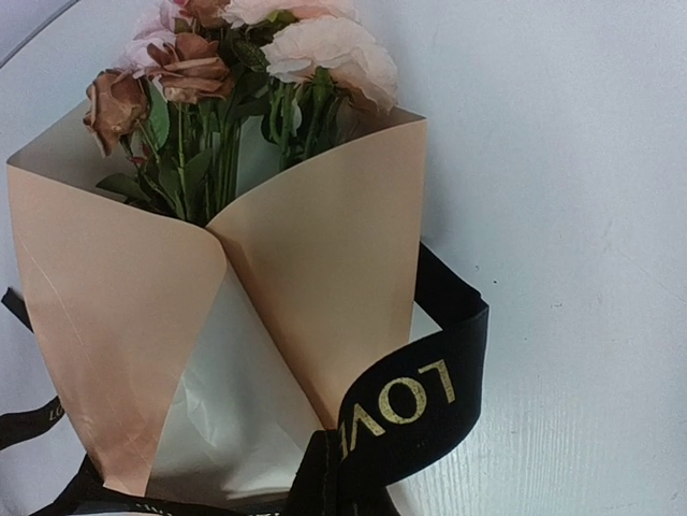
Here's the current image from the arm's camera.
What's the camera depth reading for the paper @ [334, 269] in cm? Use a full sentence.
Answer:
The paper @ [334, 269] is at a depth of 15.5 cm.
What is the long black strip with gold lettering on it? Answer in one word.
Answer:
Ribbon
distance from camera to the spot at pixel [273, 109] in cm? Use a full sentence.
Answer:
The photo places the spot at pixel [273, 109] at a depth of 19.9 cm.
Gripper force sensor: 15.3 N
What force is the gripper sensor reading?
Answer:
The gripper force sensor reads 15.3 N.
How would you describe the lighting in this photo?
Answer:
Dim and slightly cool
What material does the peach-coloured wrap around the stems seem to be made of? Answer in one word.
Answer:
Paper
